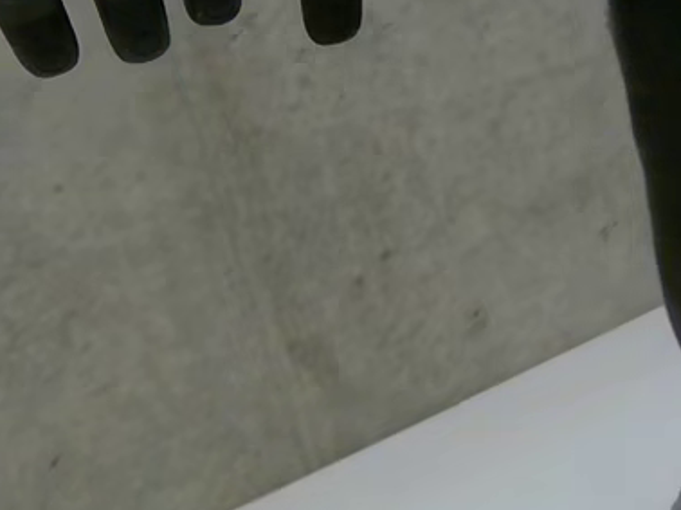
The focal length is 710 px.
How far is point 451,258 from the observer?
0.74 meters

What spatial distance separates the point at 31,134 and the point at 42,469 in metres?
0.28

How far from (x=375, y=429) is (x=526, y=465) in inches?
7.90

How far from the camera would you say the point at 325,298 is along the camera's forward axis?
2.241 feet

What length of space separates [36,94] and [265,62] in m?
0.21

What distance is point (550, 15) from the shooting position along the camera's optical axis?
80.7 cm

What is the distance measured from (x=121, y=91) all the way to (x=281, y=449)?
1.169ft

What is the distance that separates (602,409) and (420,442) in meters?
0.16

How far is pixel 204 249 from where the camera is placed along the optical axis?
0.64m

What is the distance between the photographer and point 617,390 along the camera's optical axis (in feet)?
2.00

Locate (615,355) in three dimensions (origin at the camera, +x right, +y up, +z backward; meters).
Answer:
(0.276, -0.101, -0.708)

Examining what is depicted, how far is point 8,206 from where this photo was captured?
58.7cm

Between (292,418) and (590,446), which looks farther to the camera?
(292,418)

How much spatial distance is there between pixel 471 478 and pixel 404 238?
26.5 centimetres

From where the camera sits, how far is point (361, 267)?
69.8 centimetres

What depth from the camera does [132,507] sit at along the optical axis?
60.5 centimetres

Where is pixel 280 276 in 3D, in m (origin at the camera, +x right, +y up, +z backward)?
(-0.057, -0.020, -0.668)

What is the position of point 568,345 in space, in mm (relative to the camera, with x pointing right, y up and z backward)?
(252, -99, -781)

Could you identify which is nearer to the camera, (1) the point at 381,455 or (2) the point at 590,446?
(2) the point at 590,446

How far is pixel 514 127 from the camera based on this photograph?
2.548 ft
